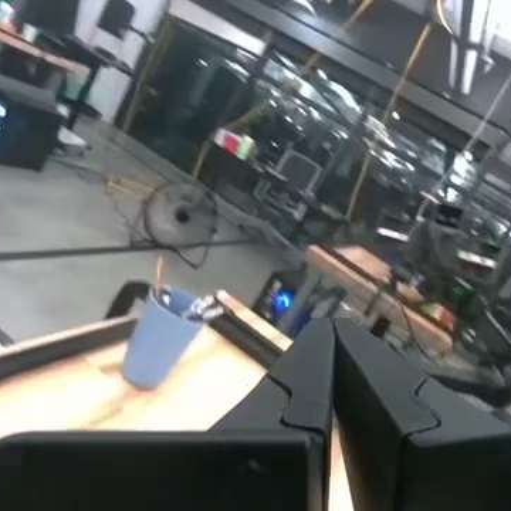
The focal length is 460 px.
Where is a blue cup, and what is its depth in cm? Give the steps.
Position in the image: (166, 332)
Endpoints: (140, 388), (184, 291)
Apparent size = sqrt((184 - 140)**2 + (388 - 291)**2) = 107 px
True size ~ 13.8 cm
Depth = focal length * true size / apparent size = 460 * 13.8 / 107 = 59.3 cm
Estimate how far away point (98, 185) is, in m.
4.01
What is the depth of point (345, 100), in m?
4.71
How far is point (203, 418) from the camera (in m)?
0.62
